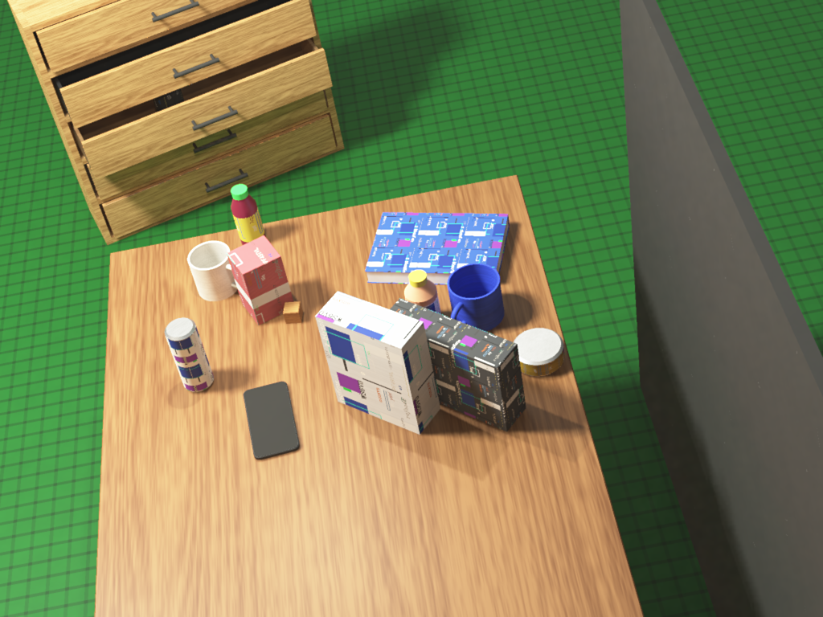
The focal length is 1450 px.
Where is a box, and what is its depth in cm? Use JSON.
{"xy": [472, 367], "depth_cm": 225.5}
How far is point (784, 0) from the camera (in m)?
4.229
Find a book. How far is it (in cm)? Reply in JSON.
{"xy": [435, 244], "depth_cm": 262.3}
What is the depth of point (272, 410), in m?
2.415
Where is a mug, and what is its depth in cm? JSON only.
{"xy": [212, 271], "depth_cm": 259.2}
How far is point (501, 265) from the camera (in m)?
2.599
